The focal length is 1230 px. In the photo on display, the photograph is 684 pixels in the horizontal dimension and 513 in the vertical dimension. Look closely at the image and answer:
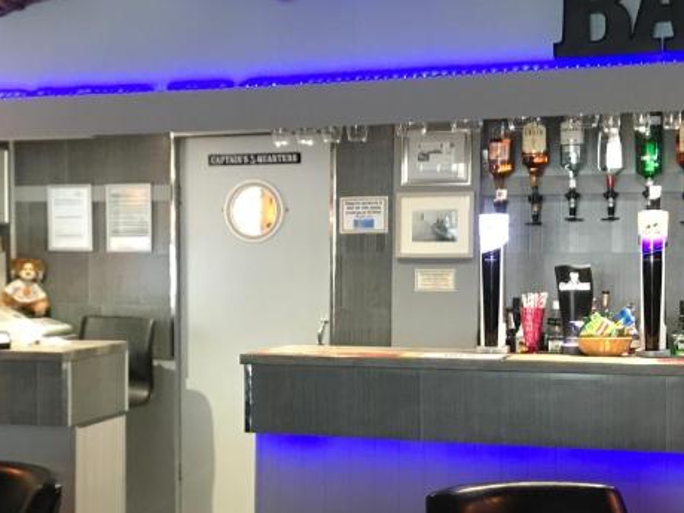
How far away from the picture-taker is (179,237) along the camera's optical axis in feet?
21.8

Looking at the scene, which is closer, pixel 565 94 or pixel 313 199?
pixel 565 94

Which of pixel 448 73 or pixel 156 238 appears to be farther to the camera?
pixel 156 238

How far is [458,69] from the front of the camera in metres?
5.54

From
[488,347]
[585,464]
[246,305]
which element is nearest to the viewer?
[585,464]

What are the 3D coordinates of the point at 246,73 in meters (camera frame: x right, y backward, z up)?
(-0.45, -5.79, 0.85)

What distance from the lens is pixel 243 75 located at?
5789 millimetres

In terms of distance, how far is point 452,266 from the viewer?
6.02 meters

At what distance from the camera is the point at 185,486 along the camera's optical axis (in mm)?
6654

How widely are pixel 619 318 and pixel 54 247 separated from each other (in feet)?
10.5

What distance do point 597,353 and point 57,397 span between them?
2.27 metres

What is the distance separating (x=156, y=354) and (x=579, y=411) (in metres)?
2.73

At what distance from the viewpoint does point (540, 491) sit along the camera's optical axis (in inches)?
151

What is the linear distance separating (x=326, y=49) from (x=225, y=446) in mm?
2252

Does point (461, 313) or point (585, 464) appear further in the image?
point (461, 313)

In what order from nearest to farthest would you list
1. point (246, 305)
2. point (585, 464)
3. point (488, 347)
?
point (585, 464)
point (488, 347)
point (246, 305)

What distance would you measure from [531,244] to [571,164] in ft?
1.63

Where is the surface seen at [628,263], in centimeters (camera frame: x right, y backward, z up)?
(131, -579, -4)

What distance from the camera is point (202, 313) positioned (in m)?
6.64

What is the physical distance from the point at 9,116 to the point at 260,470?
215 cm

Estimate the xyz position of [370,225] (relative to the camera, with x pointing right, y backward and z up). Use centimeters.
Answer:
(14, -617, 15)

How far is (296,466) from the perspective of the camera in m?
4.96

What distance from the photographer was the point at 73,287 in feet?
22.0
